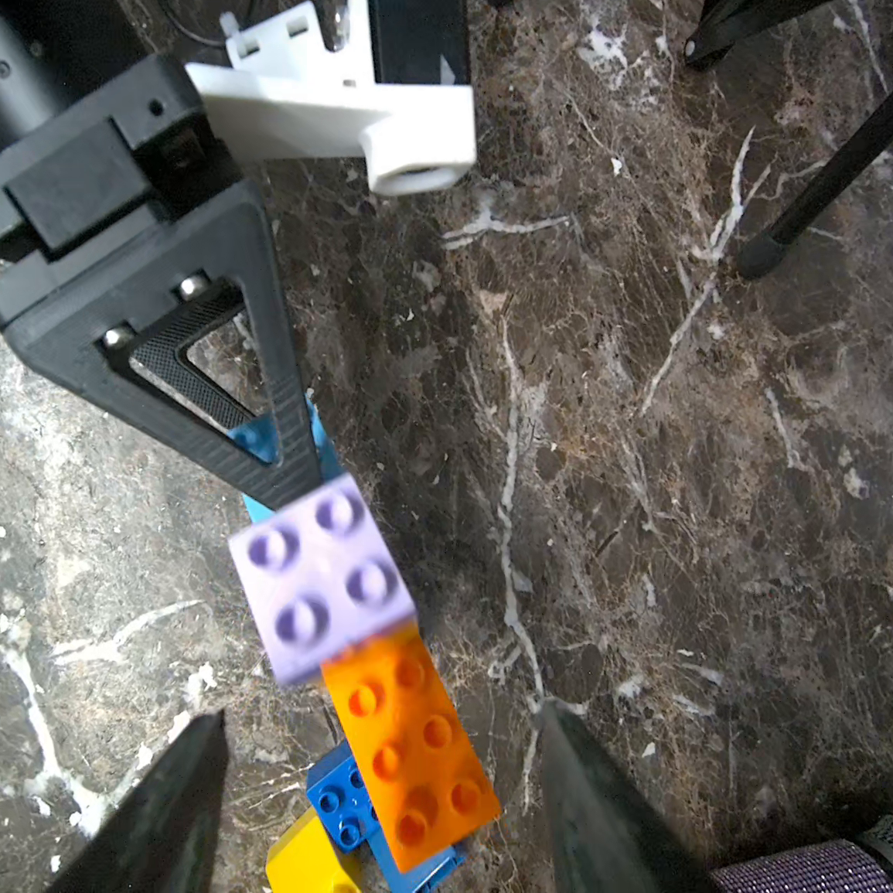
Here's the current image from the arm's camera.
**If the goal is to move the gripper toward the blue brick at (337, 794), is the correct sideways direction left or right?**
left

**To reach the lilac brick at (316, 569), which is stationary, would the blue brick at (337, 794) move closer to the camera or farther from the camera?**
closer

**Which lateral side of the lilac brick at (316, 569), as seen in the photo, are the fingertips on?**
right

